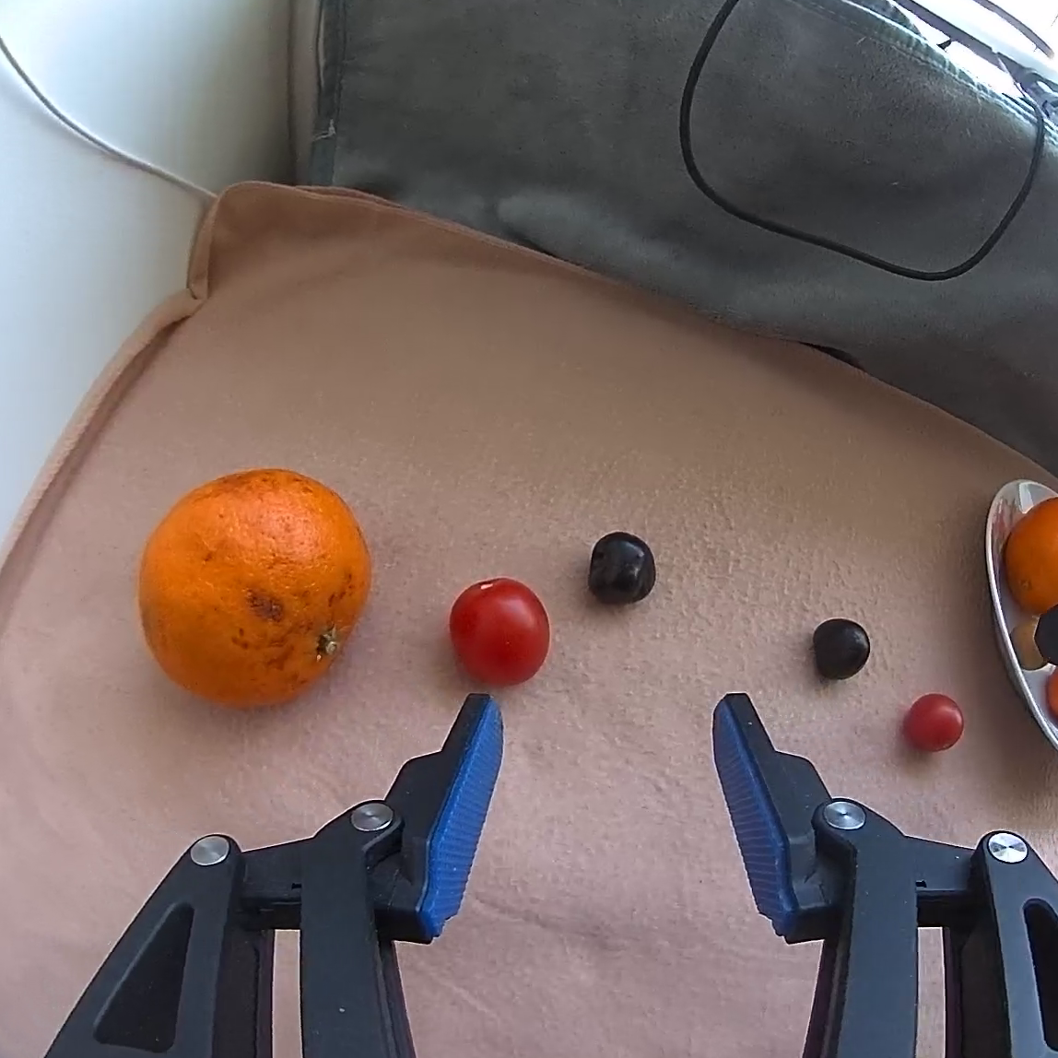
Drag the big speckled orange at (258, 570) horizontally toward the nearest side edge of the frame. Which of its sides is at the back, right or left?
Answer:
right
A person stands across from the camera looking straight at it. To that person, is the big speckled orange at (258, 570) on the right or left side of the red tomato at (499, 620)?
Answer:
right
